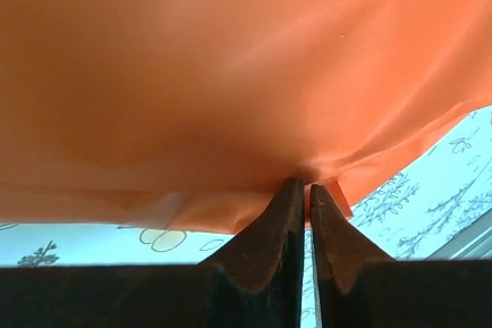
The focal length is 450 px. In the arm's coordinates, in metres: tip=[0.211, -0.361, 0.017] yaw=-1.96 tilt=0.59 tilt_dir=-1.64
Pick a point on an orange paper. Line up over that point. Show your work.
Orange paper: pixel (249, 9)
Spot straight below the gripper: (299, 183)
Error right in the image ≈ -0.012 m
Error up in the image ≈ 0.064 m
Image right, in the arm's axes = (cos(yaw), sin(yaw)) = (cos(-1.96), sin(-1.96)) = (-0.379, -0.925)
Image up, in the arm's axes = (-sin(yaw), cos(yaw)) = (0.925, -0.379)
Move = error right × image right + error up × image up = -0.012 × (-0.379, -0.925) + 0.064 × (0.925, -0.379) = (0.064, -0.013) m
New position = tip + move = (0.211, -0.361) + (0.064, -0.013) = (0.275, -0.374) m
Distance to move = √(0.064² + (-0.013)²) = 0.065 m
Lined up already (within 0.02 m)? 0.065 ≥ 0.02, so no
